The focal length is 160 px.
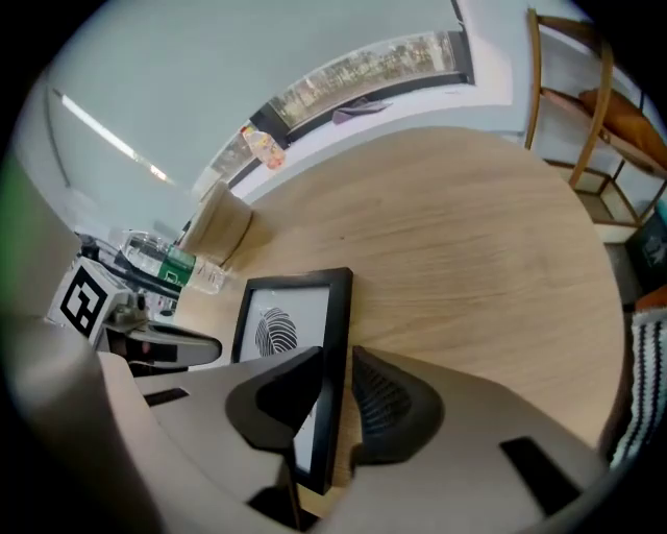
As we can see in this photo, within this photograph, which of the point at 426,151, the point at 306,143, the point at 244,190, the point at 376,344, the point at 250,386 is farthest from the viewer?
the point at 244,190

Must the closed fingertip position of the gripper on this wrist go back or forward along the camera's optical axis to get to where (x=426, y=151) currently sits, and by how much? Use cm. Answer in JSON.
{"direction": "forward", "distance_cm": 5.1}

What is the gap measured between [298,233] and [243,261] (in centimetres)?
13.4

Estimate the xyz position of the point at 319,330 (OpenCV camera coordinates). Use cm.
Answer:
(-1.2, 5.1, 12.0)

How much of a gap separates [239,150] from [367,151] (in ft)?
4.025

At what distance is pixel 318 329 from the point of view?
12.0 cm

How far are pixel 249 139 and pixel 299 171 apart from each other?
1.037 ft

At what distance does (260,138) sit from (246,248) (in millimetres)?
650

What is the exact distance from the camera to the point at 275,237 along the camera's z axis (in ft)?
0.771

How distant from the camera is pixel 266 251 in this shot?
0.232 m

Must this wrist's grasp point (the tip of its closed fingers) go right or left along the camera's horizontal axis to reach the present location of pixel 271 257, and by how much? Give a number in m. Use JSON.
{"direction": "left", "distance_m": 0.084}

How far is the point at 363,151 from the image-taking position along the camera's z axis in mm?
223

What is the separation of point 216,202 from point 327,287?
28.2 centimetres

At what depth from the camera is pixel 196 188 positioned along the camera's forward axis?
1.035m

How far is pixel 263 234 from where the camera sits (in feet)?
0.868

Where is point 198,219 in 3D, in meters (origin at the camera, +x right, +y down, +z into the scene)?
(-0.251, -0.087, 0.231)

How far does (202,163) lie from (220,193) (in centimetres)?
101.7

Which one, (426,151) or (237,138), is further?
(237,138)

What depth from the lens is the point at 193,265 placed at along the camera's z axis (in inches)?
9.33

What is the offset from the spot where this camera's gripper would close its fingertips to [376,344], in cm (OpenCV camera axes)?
(4.1, 1.0, 1.0)

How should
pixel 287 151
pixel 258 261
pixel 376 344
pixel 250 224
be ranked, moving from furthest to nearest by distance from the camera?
pixel 287 151 > pixel 250 224 > pixel 258 261 > pixel 376 344

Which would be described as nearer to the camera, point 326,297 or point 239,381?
point 239,381

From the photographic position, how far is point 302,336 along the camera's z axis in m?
0.121

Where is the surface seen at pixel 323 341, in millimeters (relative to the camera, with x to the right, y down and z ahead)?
(-8, 58, 114)

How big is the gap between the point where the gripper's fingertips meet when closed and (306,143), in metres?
0.839

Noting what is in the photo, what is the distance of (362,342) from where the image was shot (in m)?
0.124
